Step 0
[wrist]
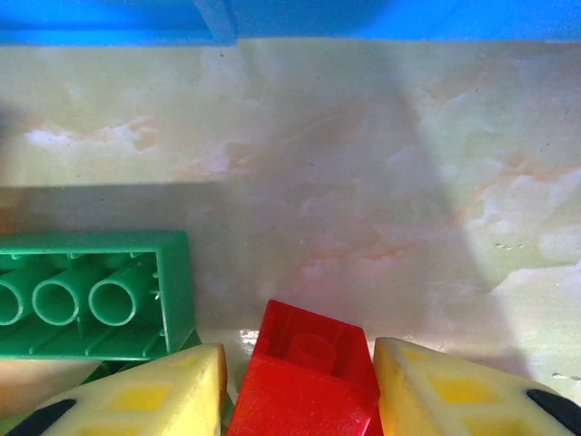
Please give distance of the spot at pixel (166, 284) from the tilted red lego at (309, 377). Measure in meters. 0.042
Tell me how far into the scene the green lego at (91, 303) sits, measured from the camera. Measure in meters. 0.092
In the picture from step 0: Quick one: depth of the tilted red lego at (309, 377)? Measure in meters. 0.081
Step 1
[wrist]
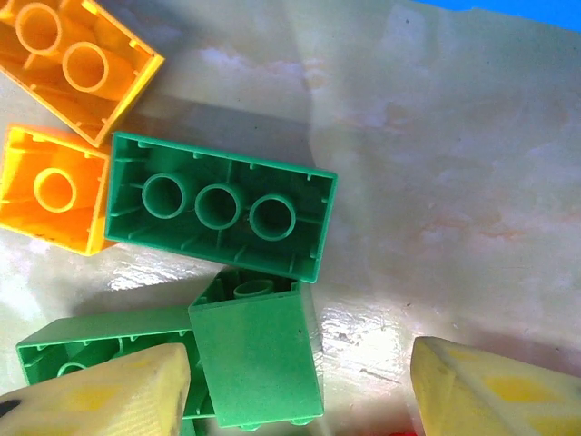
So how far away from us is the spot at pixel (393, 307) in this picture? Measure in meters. 0.125
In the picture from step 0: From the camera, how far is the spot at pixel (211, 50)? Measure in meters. 0.101
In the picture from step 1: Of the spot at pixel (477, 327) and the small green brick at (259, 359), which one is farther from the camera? spot at pixel (477, 327)
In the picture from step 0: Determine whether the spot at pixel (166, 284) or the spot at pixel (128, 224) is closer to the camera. spot at pixel (166, 284)
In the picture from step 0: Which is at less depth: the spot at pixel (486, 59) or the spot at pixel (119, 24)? spot at pixel (119, 24)
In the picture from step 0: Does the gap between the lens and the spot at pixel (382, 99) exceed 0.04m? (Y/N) Y.
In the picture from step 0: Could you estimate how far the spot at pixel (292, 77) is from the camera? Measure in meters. 0.101
